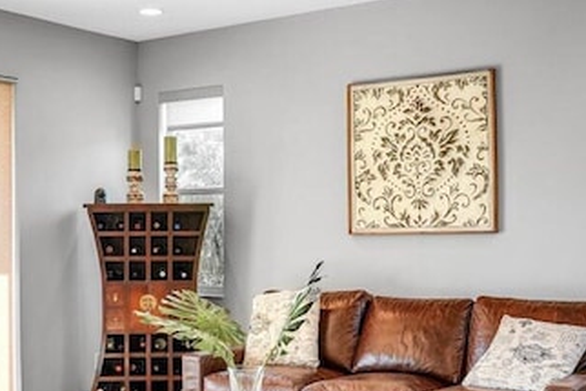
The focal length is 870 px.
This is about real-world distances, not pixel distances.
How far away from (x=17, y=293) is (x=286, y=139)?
218 cm

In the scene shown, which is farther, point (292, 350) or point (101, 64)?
point (101, 64)

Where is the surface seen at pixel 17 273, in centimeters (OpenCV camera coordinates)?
(-191, 54, 589)

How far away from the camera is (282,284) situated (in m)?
6.22

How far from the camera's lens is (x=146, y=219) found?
6.15 m

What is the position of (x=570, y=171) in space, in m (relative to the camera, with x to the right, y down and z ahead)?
(1.60, -0.13, 5.28)

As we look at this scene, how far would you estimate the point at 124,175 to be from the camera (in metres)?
6.86

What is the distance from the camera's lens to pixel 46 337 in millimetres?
6068

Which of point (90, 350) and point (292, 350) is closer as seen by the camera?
point (292, 350)

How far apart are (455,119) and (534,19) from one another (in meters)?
0.73

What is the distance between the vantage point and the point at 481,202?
5.50 m

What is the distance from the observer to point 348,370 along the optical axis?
536 cm

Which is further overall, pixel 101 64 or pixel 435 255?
pixel 101 64

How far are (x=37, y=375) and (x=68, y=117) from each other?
189 cm

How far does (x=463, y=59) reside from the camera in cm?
563

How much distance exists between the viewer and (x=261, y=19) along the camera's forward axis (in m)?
6.34

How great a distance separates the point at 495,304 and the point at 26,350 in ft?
10.3

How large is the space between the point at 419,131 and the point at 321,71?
858 millimetres

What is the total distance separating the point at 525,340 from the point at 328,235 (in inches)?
67.7

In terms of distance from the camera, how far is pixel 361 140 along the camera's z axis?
5.91 meters

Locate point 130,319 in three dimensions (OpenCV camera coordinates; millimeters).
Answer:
(-1149, 873, 6068)
